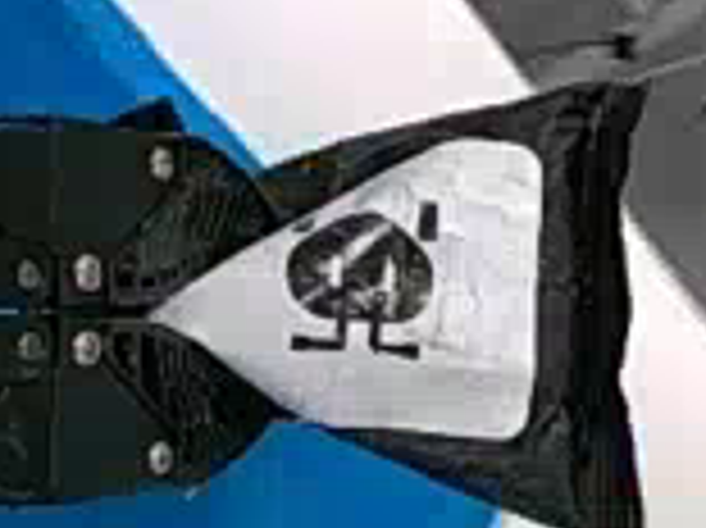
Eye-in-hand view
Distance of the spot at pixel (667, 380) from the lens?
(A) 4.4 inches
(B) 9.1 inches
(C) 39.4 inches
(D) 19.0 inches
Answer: (D)
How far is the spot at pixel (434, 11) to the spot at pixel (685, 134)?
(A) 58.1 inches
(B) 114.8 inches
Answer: (A)
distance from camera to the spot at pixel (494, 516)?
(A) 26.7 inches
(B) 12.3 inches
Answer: (B)
